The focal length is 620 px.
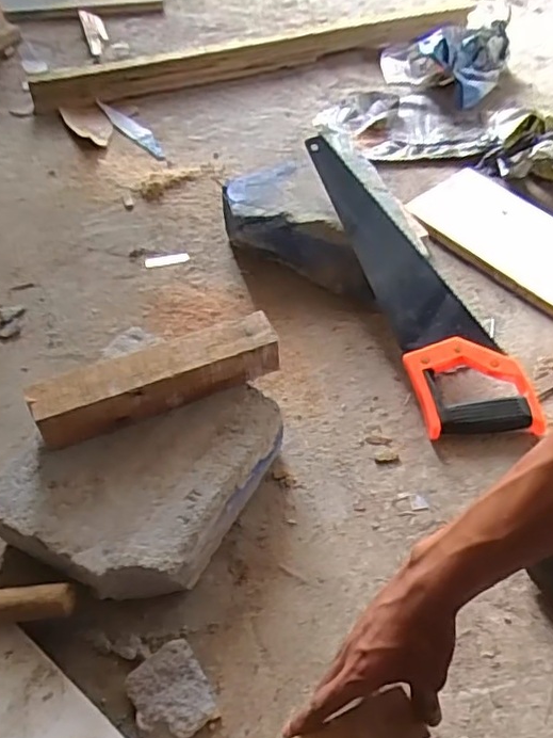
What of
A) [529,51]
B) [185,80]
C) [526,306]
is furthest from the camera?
[529,51]

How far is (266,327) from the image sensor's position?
0.625m

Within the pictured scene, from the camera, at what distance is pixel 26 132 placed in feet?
3.459

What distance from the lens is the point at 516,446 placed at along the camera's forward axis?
0.655m

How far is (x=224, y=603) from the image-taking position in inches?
21.65

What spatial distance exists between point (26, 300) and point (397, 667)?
64.2cm

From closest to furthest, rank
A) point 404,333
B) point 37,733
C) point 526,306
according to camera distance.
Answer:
point 37,733, point 404,333, point 526,306

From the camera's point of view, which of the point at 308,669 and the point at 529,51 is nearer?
the point at 308,669

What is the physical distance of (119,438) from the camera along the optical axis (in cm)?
59.1

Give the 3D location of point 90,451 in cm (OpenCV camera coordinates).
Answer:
(-17.4, 8.0, 58.0)

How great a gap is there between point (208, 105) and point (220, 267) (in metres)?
0.378

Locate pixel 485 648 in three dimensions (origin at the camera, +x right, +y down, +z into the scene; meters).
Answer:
(0.187, 0.250, 0.519)

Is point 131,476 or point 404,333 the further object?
point 404,333

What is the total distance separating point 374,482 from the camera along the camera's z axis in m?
0.638

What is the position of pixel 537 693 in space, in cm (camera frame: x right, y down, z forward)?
(22.5, 27.9, 49.2)

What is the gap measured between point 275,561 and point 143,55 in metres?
0.938

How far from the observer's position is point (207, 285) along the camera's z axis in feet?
2.750

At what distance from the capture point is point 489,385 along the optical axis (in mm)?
715

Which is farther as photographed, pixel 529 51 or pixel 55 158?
pixel 529 51

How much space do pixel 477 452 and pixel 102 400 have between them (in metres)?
0.388

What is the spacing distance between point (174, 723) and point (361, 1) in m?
1.418

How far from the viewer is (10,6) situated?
48.33 inches

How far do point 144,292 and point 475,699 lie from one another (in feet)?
1.986
